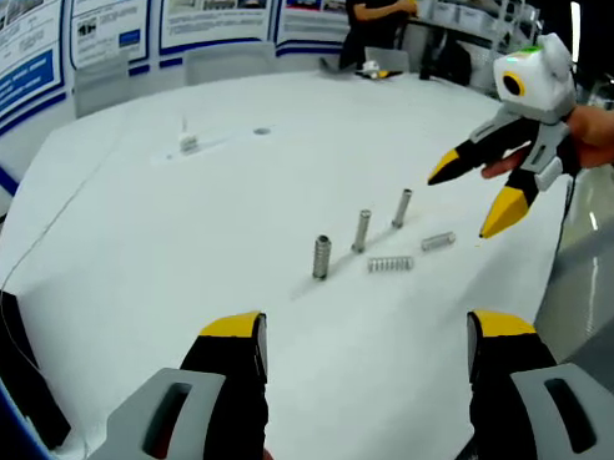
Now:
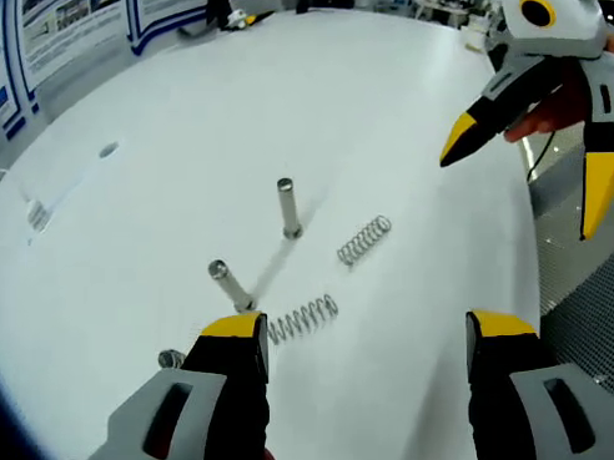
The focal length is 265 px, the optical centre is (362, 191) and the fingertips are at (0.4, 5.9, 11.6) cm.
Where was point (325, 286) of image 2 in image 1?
[409, 255]
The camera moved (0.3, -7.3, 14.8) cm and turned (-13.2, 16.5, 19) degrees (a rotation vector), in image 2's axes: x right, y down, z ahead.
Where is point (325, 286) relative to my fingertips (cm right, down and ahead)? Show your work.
Same point in image 1: (409, 255)
Lens distortion: small
With the camera's turn undone = (409, 255) rotated by (13.2, -16.5, -19) degrees = (341, 187)
Disparity in y = 187 - 286 = -99 px
Pixels from centre = 187 - 191 = -4 px
Depth = (focal length × move down - pixels from centre × move ahead) / disparity = (265 × (-7.3) - (-4) × 14.8) / (-99) = (-1934.5 - (-59.2)) / (-99) = -1875.3 / (-99) = 18.9 cm
Right of the camera ≈ -2.8 cm
Down from the camera ≈ 7.1 cm
Offset = (right, down, depth) - fingertips = (-2.8, 7.1, 18.9) - (0.4, 5.9, 11.6) = (-3.2, 1.2, 7.3) cm
Is that point where the fingertips would close? no
